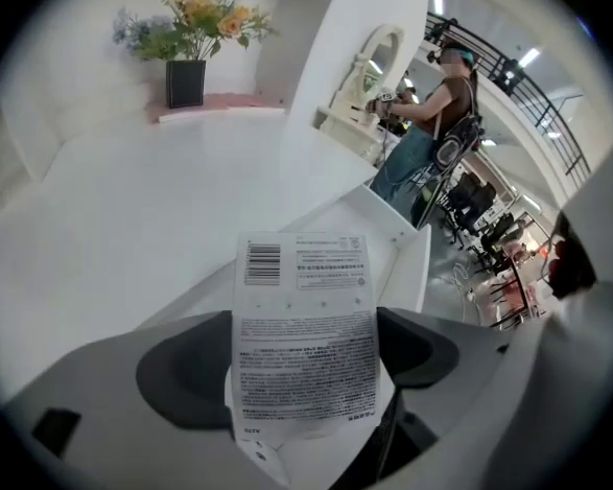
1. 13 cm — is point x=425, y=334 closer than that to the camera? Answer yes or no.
yes
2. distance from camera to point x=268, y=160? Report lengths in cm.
25.9 cm
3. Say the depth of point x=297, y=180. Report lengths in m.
0.253 m
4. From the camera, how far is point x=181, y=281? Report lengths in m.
0.121 m
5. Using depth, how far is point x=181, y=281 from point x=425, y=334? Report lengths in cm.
18.0 cm
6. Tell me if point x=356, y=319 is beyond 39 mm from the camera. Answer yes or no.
yes
